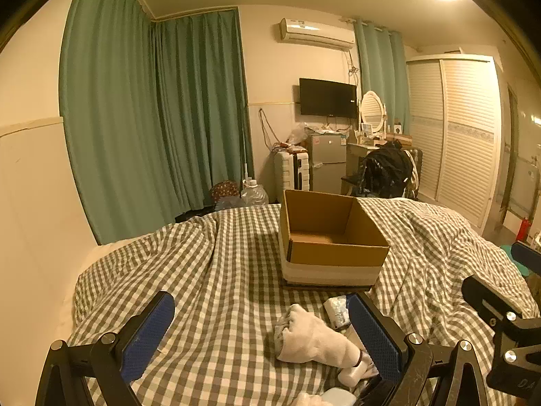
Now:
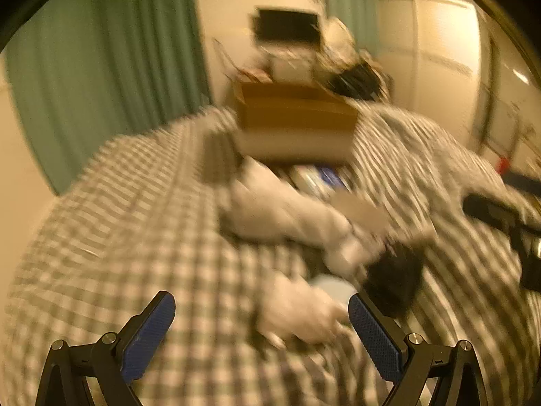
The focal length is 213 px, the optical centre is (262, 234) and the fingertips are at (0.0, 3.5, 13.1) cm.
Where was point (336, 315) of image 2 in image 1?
out of view
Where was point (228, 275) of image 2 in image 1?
[268, 388]
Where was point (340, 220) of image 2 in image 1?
[353, 352]
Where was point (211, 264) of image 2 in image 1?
[258, 381]
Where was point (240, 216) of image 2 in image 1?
[282, 348]
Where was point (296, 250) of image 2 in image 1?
[318, 369]
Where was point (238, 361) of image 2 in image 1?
out of view
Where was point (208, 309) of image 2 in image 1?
out of view
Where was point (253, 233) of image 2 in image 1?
[290, 360]
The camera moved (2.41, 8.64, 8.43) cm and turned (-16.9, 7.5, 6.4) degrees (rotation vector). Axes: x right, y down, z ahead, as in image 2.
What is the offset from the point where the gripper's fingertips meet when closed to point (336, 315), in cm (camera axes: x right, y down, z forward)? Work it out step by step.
Same point in image 1: out of view, so can't triangulate
Estimated depth ≈ 15.8 cm
Right of the camera ≈ 6.0 cm
Down from the camera ≈ 6.6 cm
Offset = (right, down, depth) - fingertips = (6.0, 6.6, 15.8) - (0.0, 3.5, 13.1) = (6.0, 3.1, 2.7) cm
Between the fingers? no
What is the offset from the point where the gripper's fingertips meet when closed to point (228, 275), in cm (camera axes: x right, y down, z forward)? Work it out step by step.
Same point in image 1: (268, 388)
Lens distortion: too large to triangulate
Estimated depth ≈ 17.9 cm
Right of the camera ≈ -2.9 cm
Down from the camera ≈ 3.6 cm
Offset = (right, down, depth) - fingertips = (-2.9, 3.6, 17.9) - (0.0, 3.5, 13.1) = (-2.9, 0.1, 4.8) cm
Between the fingers? no
